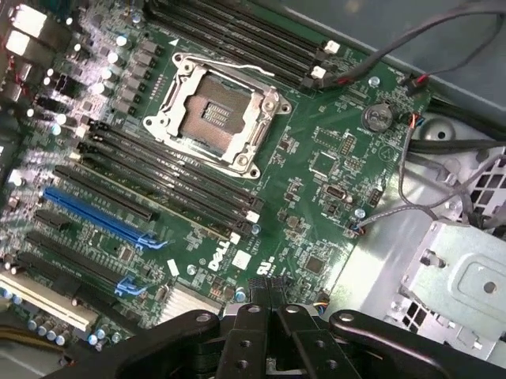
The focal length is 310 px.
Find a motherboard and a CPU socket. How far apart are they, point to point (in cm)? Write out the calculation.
Motherboard: at (183, 165), depth ≈ 24.8 cm
CPU socket: at (217, 112), depth ≈ 24.5 cm
Gap in the image plane ≈ 4.9 cm
Depth gap = 24.8 - 24.5 = 0.3 cm
Distance = sqrt(gap in the image plane^2 + depth gap^2) = sqrt(4.9^2 + 0.3^2) = 4.9 cm
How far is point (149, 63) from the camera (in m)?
0.243
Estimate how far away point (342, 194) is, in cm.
23.1
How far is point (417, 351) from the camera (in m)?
0.083
